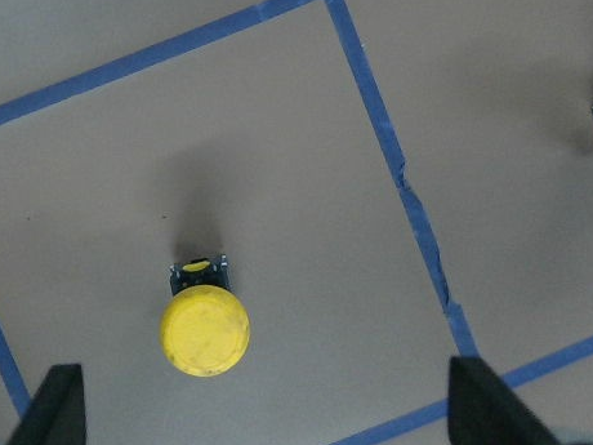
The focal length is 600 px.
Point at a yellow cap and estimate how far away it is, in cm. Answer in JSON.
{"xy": [205, 325], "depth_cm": 25.4}
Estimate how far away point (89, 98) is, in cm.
32.2
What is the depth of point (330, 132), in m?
0.323
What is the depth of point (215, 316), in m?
0.254
